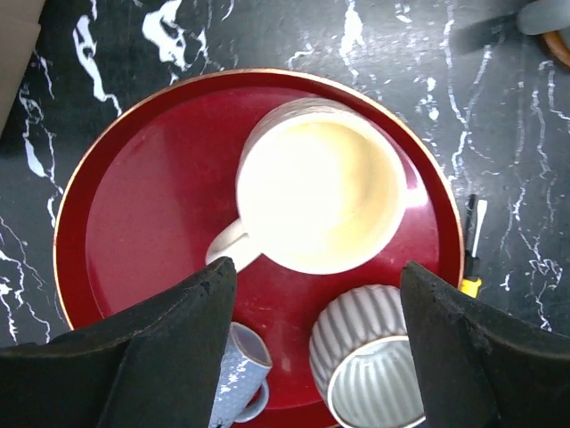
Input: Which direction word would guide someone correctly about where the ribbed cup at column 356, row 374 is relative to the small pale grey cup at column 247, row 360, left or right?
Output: Right.
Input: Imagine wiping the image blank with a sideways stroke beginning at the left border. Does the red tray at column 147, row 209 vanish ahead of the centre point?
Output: Yes.
